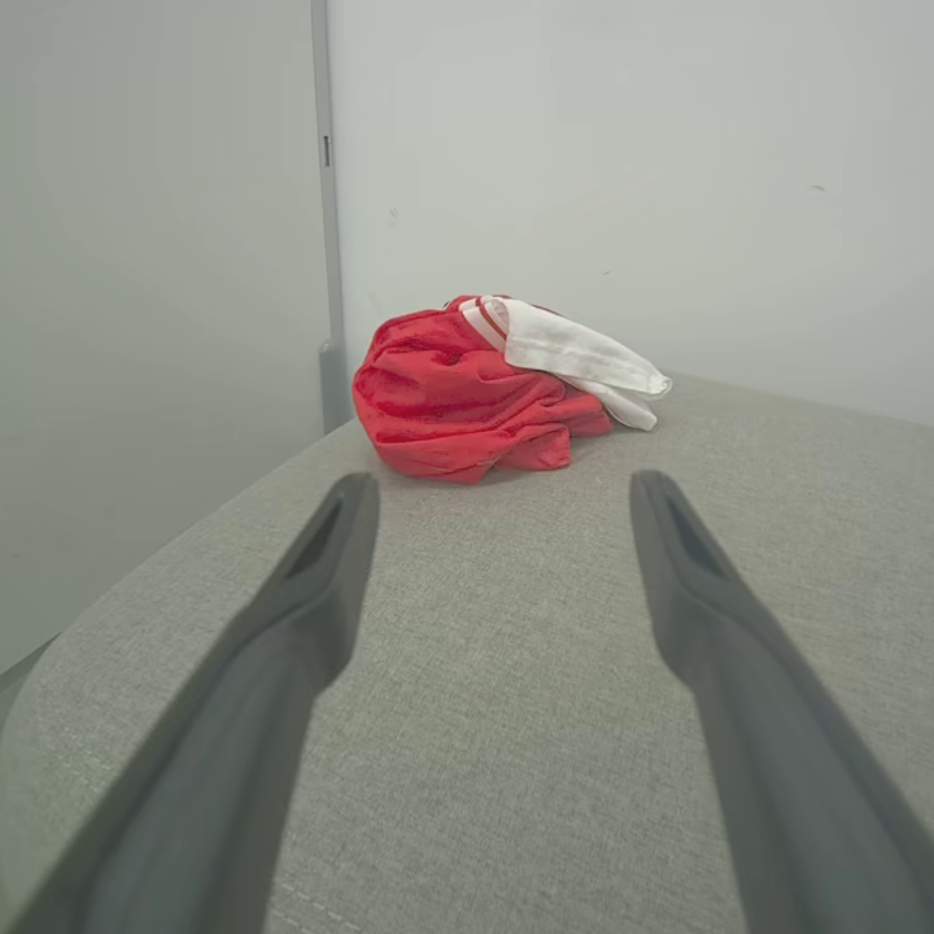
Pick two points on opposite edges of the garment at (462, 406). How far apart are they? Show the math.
Physical size ≈ 13.0 cm
Edges: (375, 335), (540, 469)
Apparent size = √((540 − 375)² + (469 − 335)²) = 213 px
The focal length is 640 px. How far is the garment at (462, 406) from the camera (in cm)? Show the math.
Distance = focal length × physical size ÷ apparent size = 640 × 13.0 ÷ 213 = 39.1 cm
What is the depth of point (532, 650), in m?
0.273
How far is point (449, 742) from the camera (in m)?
0.240
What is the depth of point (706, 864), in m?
0.206
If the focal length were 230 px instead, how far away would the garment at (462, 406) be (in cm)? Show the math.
Distance = focal length × physical size ÷ apparent size = 230 × 13.0 ÷ 213 = 14.0 cm
